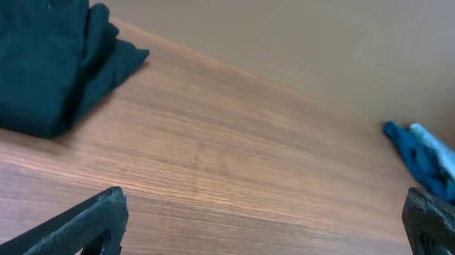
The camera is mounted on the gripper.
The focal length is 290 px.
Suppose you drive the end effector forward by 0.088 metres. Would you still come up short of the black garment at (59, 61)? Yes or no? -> yes
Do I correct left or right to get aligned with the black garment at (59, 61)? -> Should be left.
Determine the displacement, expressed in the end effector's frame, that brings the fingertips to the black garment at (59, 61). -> Move 0.222 metres to the left, 0.024 metres down and 0.220 metres forward.
